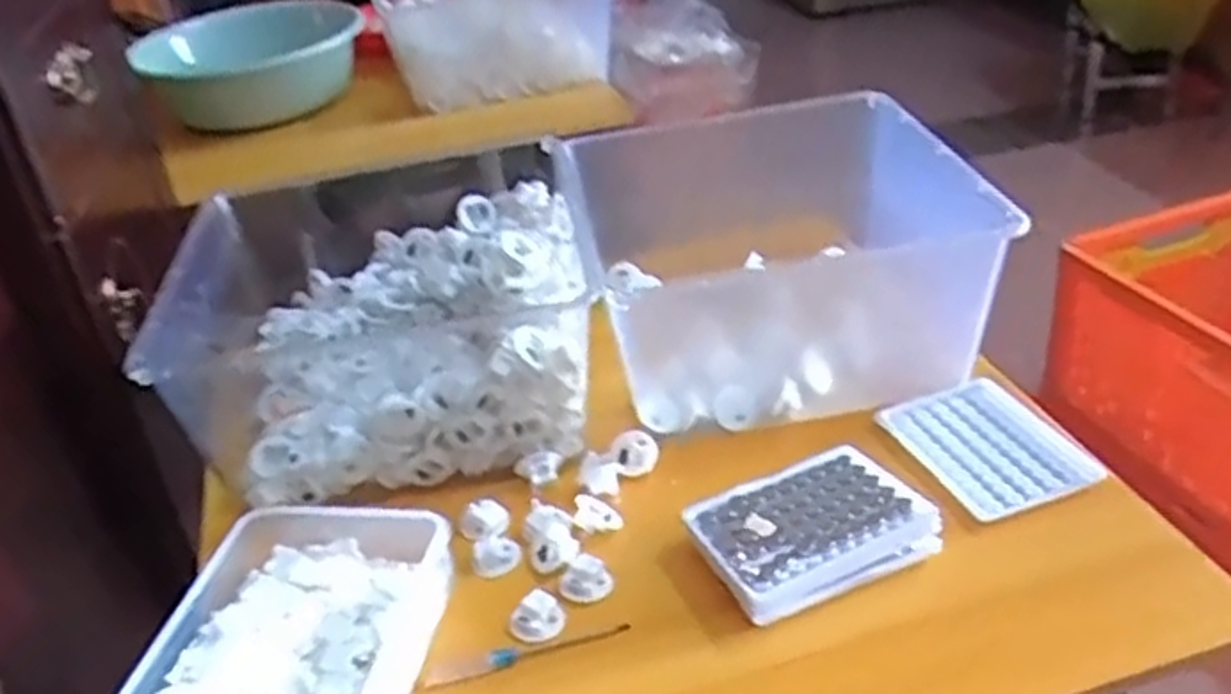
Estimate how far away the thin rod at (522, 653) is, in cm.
65.0
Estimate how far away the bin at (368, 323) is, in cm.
84.8
